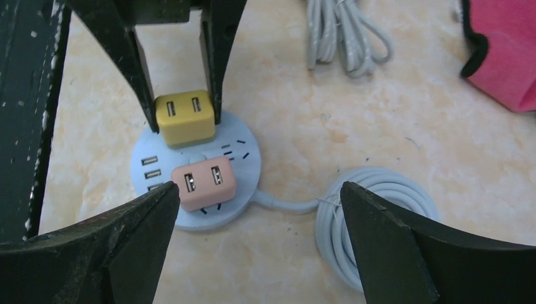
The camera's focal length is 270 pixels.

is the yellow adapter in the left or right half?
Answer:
Left.
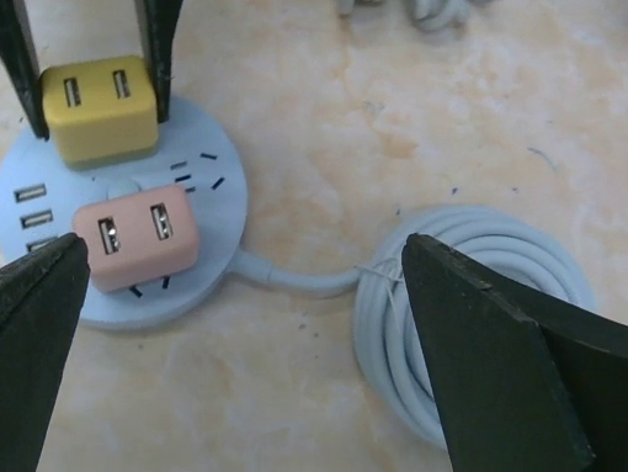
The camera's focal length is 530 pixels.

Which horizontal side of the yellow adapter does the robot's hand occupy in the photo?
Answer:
Right.
